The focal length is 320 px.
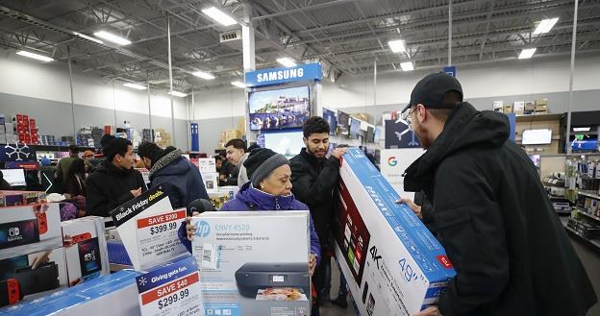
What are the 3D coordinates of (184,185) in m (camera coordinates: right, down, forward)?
(-0.97, 0.23, 2.67)

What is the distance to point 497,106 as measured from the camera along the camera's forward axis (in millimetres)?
11680

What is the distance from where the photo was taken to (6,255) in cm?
111

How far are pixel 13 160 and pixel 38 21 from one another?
163 inches

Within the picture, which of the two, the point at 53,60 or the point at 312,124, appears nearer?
the point at 312,124

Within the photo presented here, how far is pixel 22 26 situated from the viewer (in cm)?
918

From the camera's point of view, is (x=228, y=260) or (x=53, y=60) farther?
(x=53, y=60)

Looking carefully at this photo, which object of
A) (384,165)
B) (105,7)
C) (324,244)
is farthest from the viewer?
(105,7)

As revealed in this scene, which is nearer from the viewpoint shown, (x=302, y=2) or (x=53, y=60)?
(x=302, y=2)

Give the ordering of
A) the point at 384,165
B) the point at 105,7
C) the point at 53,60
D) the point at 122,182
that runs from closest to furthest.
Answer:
the point at 122,182 → the point at 384,165 → the point at 105,7 → the point at 53,60

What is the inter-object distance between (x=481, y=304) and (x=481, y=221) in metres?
0.32

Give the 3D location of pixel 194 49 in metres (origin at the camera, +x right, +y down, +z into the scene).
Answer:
(-3.72, -3.84, 11.26)

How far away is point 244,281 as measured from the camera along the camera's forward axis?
115 cm

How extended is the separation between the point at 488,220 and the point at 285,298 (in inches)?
28.2

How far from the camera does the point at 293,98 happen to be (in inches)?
190

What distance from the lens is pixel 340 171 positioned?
2041 mm

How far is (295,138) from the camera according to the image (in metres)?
4.99

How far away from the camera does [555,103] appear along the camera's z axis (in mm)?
11961

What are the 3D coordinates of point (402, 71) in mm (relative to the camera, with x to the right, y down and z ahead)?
(4527, -3825, 14078)

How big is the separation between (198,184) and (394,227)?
1.93 meters

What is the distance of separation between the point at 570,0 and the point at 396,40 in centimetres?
416

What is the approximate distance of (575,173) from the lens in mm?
6203

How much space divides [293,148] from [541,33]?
968 centimetres
